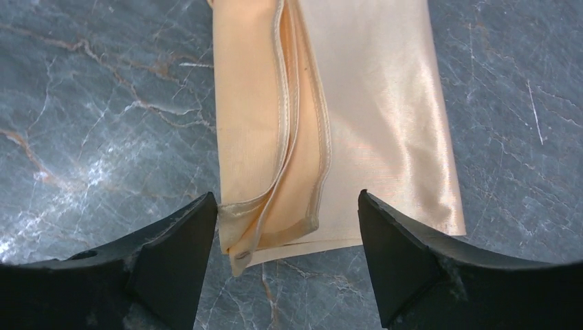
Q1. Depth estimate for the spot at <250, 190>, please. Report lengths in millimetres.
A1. 191 millimetres

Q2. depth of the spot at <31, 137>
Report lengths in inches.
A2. 6.5 inches

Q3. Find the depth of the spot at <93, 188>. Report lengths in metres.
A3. 0.172 metres

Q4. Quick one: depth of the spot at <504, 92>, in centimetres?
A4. 29.6 centimetres

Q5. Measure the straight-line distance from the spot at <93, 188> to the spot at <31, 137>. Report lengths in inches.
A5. 1.7 inches

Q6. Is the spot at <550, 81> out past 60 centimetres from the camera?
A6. no

